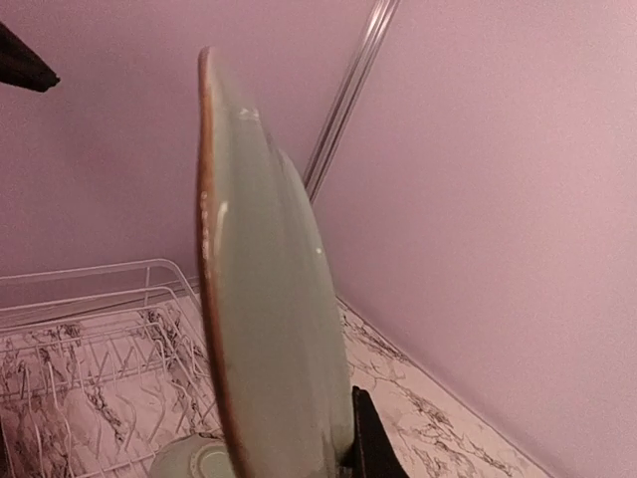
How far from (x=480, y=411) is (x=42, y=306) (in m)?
0.730

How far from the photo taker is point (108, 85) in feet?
1.092

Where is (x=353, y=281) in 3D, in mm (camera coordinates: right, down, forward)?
(87, 89, 678)

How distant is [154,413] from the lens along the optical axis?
0.330m

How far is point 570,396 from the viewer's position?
41.0 cm

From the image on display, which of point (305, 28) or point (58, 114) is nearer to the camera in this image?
point (58, 114)

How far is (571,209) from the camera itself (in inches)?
16.05

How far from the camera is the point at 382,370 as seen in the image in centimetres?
53.7

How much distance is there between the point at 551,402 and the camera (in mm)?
432

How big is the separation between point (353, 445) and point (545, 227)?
0.510 m

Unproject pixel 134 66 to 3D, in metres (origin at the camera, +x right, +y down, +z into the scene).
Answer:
(-0.212, -0.206, 0.343)

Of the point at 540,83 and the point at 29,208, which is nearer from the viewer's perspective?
the point at 29,208

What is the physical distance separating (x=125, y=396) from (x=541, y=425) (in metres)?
0.645

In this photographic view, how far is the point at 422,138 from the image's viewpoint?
555 millimetres

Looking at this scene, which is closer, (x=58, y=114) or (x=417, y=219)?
(x=58, y=114)

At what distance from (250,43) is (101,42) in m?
0.214

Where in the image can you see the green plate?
[269,299]

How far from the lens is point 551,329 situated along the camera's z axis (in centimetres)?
43.6
